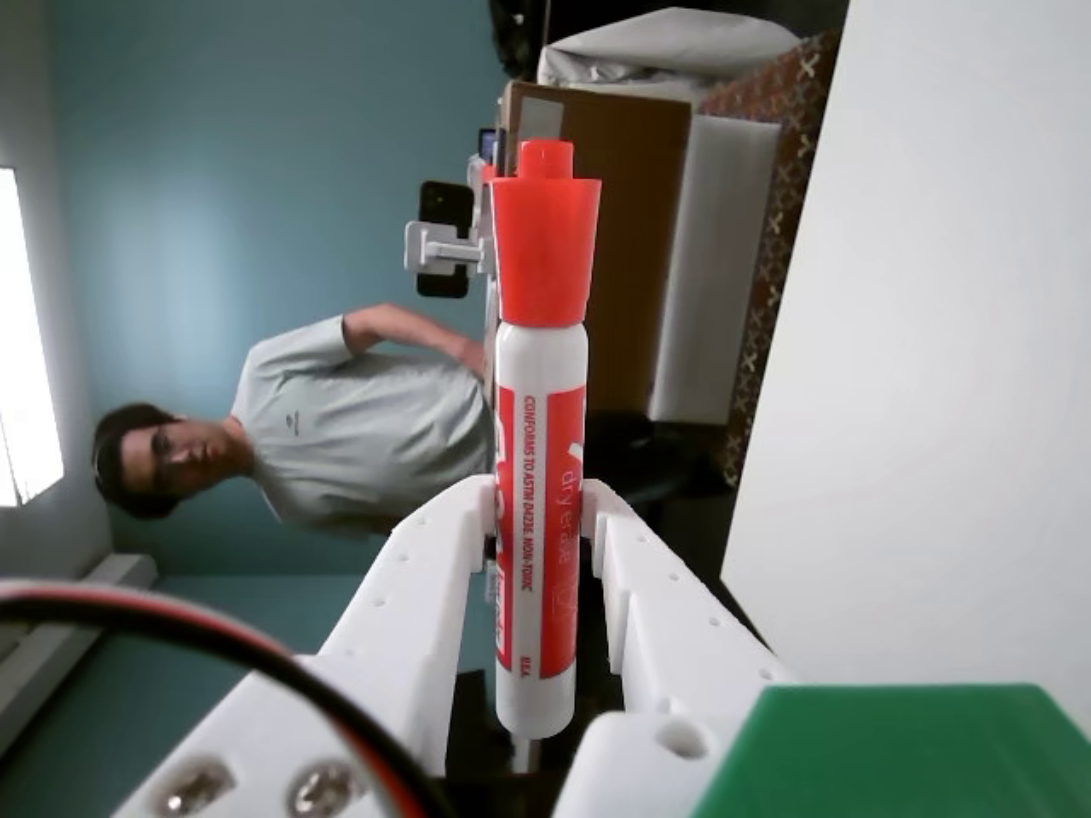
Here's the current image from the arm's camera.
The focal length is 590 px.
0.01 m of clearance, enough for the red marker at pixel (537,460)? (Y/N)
N
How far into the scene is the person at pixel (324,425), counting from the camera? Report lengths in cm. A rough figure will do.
125
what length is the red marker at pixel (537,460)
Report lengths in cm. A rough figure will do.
15
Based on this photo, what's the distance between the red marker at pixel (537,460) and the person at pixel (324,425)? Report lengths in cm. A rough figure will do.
120
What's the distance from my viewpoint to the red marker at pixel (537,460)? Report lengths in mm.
138
